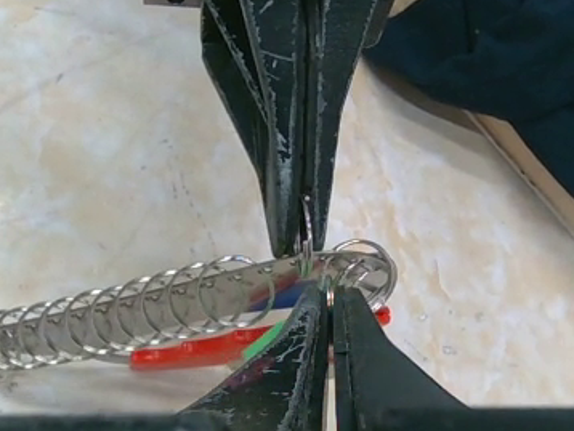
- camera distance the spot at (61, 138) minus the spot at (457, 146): -13 cm
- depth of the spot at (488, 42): 40 cm
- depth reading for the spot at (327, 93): 16 cm
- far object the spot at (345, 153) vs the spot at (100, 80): The spot at (345, 153)
